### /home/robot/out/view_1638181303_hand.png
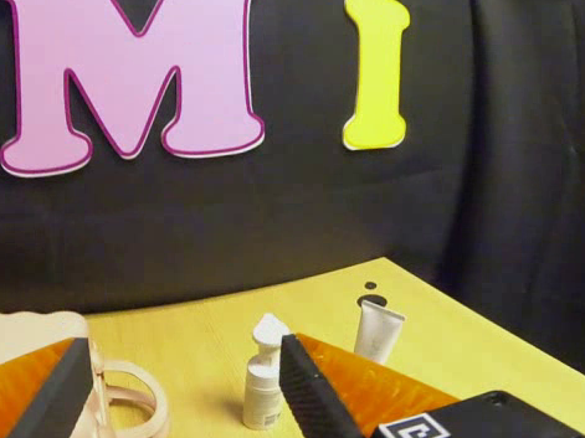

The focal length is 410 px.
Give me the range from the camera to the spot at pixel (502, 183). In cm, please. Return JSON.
{"answer_cm": 89.5}

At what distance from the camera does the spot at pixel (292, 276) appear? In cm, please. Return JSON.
{"answer_cm": 72.9}

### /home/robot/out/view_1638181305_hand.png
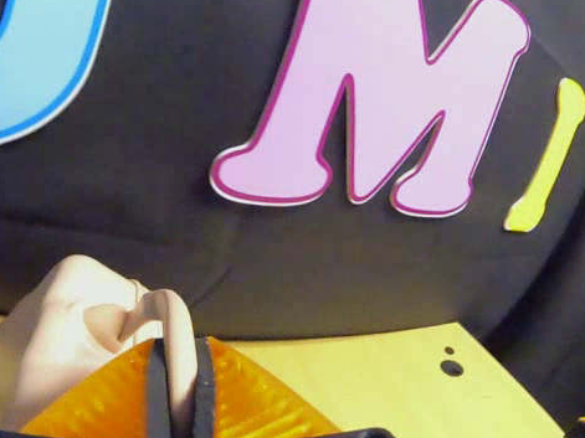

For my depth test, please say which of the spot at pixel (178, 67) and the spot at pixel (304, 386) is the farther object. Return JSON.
{"answer": "spot at pixel (304, 386)"}

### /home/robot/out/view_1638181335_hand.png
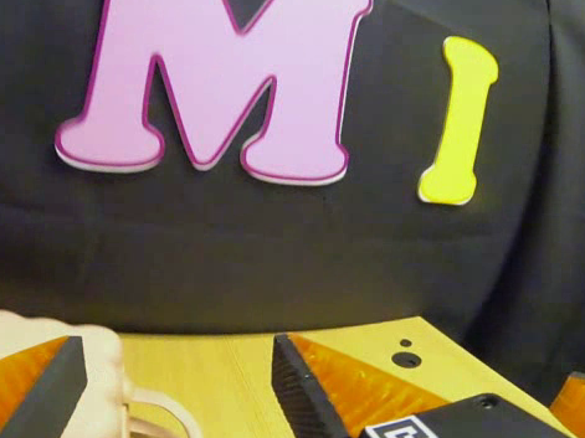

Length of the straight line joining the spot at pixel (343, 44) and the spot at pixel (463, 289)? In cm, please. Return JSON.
{"answer_cm": 58.8}

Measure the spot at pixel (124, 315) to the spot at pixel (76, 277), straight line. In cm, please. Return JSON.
{"answer_cm": 9.5}

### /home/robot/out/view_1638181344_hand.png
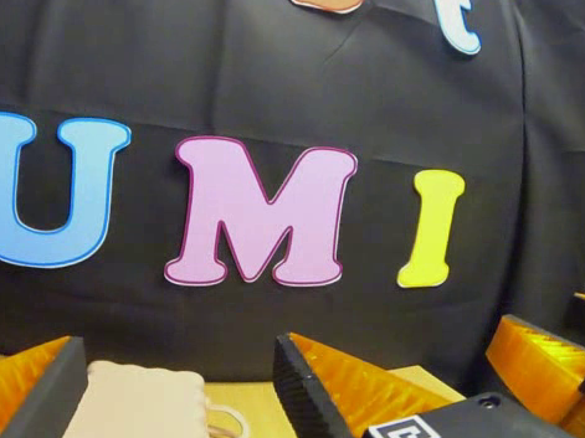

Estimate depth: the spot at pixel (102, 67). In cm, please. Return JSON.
{"answer_cm": 62.1}

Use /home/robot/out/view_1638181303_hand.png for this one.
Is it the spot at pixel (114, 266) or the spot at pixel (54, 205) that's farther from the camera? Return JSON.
{"answer": "spot at pixel (114, 266)"}

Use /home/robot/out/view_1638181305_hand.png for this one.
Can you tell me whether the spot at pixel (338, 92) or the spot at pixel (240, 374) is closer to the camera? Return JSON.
{"answer": "spot at pixel (240, 374)"}

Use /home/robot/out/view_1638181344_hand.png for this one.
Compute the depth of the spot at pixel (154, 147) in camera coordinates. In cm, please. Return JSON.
{"answer_cm": 67.6}

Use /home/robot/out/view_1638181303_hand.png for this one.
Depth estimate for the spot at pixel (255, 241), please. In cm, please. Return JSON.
{"answer_cm": 65.5}

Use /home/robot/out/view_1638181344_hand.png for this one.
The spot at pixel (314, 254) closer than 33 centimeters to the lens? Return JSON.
{"answer": false}

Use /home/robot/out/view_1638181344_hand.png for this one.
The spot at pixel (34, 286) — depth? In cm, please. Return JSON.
{"answer_cm": 65.0}

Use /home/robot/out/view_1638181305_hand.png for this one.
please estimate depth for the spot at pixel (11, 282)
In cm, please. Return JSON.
{"answer_cm": 34.5}

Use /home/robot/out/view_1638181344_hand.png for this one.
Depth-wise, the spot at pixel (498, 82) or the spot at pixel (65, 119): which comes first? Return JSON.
{"answer": "spot at pixel (65, 119)"}

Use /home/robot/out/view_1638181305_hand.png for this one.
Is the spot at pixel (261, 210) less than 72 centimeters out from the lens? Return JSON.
{"answer": true}

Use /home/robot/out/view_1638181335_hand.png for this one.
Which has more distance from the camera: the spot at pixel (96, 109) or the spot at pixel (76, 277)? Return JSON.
{"answer": "spot at pixel (76, 277)"}

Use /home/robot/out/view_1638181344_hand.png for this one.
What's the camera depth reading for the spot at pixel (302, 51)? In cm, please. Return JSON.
{"answer_cm": 75.6}

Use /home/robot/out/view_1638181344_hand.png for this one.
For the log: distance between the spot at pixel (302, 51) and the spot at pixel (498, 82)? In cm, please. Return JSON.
{"answer_cm": 57.3}

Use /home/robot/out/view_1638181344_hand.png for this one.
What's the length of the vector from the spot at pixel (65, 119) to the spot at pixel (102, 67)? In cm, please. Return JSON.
{"answer_cm": 13.4}

